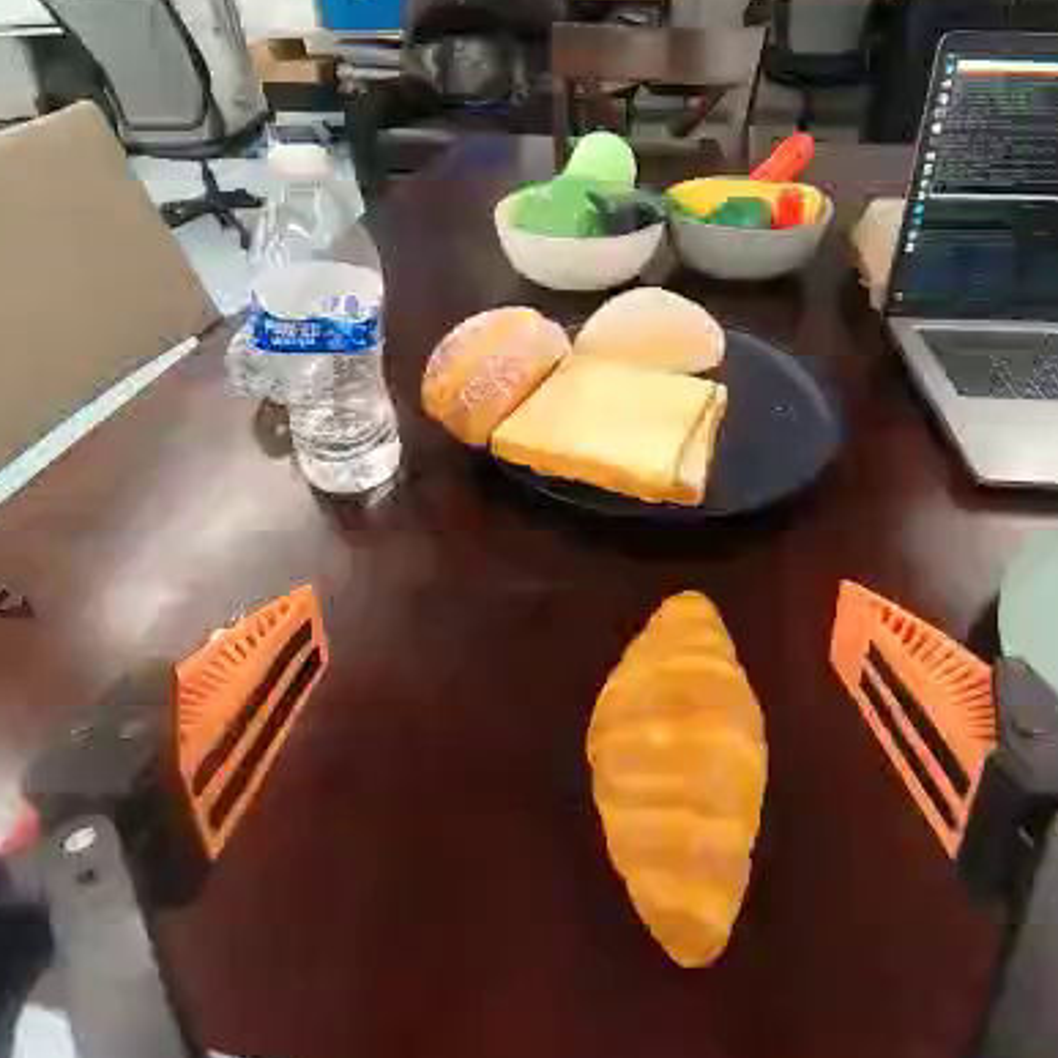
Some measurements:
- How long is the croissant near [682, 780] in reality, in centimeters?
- 13.6 cm
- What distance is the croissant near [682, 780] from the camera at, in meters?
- 0.221 m
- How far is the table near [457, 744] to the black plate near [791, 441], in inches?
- 11.0 in
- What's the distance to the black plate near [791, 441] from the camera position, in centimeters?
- 42.4 cm
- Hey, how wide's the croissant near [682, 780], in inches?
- 2.5 in
